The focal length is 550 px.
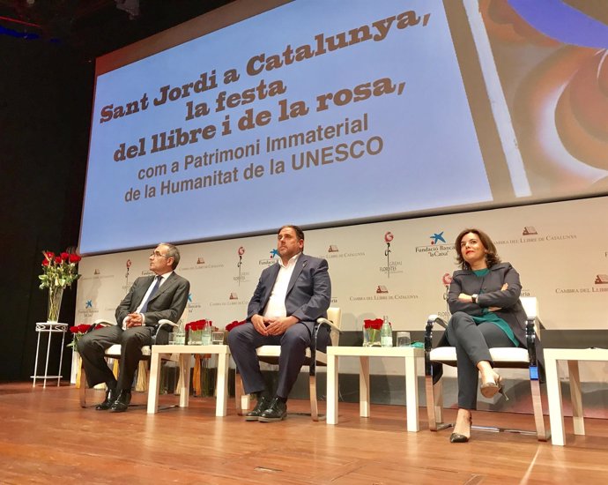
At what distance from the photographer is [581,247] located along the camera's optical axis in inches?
136

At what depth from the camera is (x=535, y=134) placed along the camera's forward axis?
3.67m

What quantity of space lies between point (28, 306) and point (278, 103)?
3509 mm

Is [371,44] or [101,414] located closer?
[101,414]

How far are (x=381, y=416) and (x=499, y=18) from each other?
287 centimetres

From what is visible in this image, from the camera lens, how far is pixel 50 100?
250 inches

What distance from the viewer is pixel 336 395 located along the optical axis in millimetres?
3049

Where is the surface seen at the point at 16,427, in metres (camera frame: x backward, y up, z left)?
(-2.56, -0.86, 1.34)

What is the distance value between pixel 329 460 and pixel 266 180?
10.5 ft

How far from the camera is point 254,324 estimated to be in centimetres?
330

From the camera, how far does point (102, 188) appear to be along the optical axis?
5848 millimetres

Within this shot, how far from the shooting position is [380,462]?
184 centimetres

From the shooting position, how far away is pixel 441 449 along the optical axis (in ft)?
7.06

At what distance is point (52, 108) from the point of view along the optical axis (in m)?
6.35

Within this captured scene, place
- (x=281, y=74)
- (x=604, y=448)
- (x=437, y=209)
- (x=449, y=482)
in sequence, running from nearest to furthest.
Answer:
(x=449, y=482) → (x=604, y=448) → (x=437, y=209) → (x=281, y=74)

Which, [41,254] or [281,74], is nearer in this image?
[281,74]

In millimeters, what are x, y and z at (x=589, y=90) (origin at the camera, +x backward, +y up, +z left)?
(-3537, 979, -1836)

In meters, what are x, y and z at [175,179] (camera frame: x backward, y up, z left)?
(-5.31, 0.61, 1.24)

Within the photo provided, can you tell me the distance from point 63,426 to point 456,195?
281 centimetres

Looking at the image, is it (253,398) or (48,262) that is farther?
(48,262)

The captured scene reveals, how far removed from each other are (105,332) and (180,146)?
228 cm

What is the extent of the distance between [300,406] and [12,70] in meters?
4.95

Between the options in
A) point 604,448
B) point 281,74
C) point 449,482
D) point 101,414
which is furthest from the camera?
point 281,74
